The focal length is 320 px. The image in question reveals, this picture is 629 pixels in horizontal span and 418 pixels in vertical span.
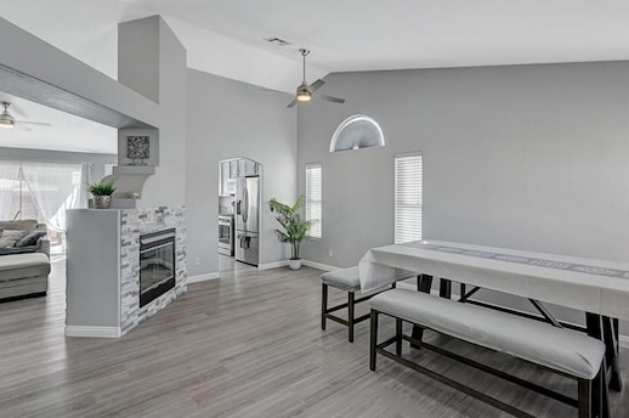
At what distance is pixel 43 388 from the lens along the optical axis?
244 centimetres

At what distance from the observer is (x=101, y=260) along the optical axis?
327 centimetres

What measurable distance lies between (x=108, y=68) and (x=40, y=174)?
15.1ft

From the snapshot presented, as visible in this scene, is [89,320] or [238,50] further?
[238,50]

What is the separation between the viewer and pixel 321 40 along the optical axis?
3.70 m

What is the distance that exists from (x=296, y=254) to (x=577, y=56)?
4.91m

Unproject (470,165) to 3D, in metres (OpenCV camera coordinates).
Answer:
(2.00, -0.57, 4.27)

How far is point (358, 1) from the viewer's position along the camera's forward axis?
265cm

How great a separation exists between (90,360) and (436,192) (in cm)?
436

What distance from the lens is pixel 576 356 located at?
193 cm

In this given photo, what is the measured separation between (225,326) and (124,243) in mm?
1413

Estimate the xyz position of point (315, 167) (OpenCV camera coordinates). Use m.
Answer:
(0.00, -0.83, 6.32)

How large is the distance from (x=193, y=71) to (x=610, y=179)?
5.57m

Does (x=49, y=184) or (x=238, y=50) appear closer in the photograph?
(x=238, y=50)

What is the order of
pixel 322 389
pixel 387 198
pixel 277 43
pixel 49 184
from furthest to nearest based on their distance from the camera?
1. pixel 49 184
2. pixel 387 198
3. pixel 277 43
4. pixel 322 389

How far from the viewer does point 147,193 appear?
3.79 meters

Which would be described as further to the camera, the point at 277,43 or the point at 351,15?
the point at 277,43

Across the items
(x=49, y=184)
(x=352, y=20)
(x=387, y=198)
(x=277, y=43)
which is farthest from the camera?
(x=49, y=184)

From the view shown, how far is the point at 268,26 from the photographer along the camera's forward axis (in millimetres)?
3422

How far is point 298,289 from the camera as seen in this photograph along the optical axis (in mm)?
5051

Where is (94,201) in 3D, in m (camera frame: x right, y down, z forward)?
(-2.38, -0.09, 3.38)

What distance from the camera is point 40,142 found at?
6811 mm

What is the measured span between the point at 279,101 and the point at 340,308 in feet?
14.0
